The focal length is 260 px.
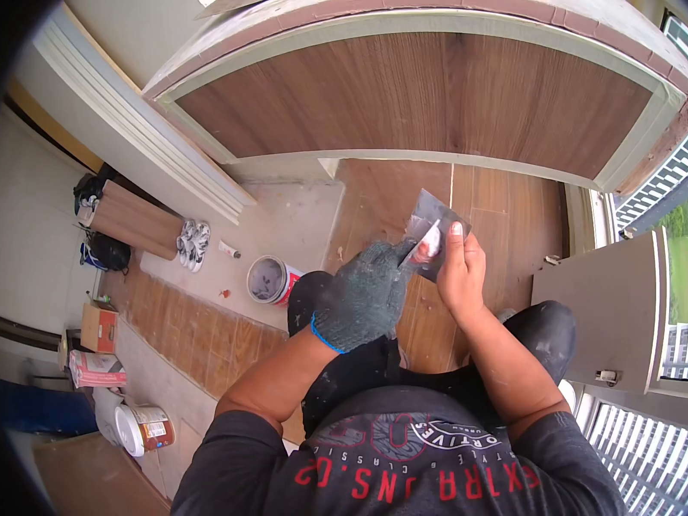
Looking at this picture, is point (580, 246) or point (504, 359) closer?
point (504, 359)

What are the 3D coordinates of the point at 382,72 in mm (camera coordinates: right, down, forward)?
(34, -189, 217)

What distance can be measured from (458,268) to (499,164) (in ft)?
0.52

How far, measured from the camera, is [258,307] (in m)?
1.07

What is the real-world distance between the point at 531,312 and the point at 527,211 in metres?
0.62

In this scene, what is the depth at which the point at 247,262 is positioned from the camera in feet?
3.72

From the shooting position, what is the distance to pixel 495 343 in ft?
0.97

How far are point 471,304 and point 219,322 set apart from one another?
1149 millimetres

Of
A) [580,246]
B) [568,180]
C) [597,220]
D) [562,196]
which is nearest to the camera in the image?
[568,180]

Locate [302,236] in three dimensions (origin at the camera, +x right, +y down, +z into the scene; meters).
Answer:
(-0.173, -0.089, 1.081)

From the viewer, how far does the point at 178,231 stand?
1.36 m

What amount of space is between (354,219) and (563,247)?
2.696 feet

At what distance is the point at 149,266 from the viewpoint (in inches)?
58.02

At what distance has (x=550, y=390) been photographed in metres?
0.25

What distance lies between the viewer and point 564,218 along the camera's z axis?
71.4 cm

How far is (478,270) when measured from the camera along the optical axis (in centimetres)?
30.1

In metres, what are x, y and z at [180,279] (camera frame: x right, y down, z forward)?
(-0.942, 0.119, 1.296)

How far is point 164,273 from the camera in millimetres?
1364

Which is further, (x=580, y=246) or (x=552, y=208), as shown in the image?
(x=552, y=208)

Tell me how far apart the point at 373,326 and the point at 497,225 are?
78.0 centimetres

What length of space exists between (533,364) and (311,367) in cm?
30.8

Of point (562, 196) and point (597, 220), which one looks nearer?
point (597, 220)

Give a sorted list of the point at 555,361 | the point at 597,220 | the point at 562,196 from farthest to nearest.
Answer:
1. the point at 562,196
2. the point at 597,220
3. the point at 555,361
